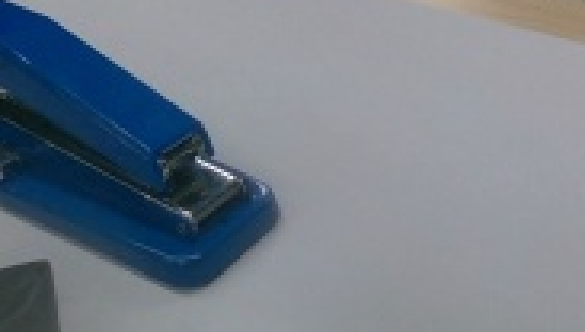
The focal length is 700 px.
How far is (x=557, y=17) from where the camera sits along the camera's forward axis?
40.9 centimetres

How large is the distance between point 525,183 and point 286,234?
0.289 feet

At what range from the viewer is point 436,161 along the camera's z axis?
259 mm

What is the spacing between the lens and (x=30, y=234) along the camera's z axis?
0.23 meters

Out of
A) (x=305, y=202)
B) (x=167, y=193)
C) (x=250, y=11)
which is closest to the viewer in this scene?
(x=167, y=193)

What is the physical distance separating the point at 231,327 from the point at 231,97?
0.13 metres

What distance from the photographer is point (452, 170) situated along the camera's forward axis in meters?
0.26

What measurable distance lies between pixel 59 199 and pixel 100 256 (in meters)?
0.03

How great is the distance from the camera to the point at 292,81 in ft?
1.03

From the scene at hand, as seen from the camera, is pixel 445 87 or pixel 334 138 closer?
pixel 334 138

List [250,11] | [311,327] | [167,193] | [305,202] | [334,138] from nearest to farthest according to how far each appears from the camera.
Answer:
[311,327] < [167,193] < [305,202] < [334,138] < [250,11]

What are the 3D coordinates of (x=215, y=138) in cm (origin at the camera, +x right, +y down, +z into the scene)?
(-3.0, -1.0, 27.9)

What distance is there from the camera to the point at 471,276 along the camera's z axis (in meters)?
0.21

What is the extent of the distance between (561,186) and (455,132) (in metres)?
0.05

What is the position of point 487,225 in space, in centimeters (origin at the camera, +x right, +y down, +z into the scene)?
(6.5, 2.0, 22.8)

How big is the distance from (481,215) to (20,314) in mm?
178

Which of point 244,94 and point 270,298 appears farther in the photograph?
point 244,94

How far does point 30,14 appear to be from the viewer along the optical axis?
0.24 metres

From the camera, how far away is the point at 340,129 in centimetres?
28.1

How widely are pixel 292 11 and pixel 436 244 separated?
192 mm

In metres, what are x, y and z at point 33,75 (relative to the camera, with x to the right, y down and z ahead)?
(-0.081, -0.028, 0.226)

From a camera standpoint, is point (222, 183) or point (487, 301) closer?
point (487, 301)

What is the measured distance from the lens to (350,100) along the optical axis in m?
0.30
